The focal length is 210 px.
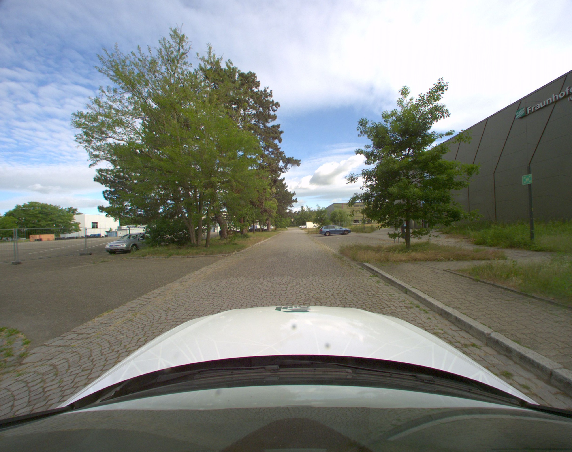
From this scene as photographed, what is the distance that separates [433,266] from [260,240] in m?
19.2

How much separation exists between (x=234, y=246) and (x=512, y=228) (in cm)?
1737

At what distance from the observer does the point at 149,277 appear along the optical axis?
7.47 m

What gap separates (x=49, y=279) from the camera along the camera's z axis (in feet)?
26.0

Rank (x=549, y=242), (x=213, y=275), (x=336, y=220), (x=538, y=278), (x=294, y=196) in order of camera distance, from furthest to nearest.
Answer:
(x=336, y=220) > (x=294, y=196) > (x=549, y=242) > (x=213, y=275) > (x=538, y=278)

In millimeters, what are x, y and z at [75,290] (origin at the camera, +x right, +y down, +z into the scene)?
(-6031, 1828, 6019)

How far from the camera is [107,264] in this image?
11.5 m

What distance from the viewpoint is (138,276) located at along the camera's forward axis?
296 inches

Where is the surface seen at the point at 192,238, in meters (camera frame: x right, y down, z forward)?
(-6.92, 0.95, 15.11)

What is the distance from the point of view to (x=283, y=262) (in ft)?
30.2

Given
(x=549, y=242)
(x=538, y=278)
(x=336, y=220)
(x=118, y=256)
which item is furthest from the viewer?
(x=336, y=220)

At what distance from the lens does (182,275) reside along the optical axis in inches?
305

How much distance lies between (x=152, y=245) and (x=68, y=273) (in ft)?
21.7

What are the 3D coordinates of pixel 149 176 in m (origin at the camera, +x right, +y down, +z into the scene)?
(-7.95, -2.70, 12.09)

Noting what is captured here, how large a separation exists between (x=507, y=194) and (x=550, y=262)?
1817cm

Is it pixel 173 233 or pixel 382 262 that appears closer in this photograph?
pixel 382 262

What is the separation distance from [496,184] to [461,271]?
19.0m

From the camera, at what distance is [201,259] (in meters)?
11.7

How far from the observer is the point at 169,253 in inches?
514

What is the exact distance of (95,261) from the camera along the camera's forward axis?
12.4 metres

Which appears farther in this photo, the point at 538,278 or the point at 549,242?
the point at 549,242

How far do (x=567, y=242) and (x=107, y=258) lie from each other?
23609 millimetres
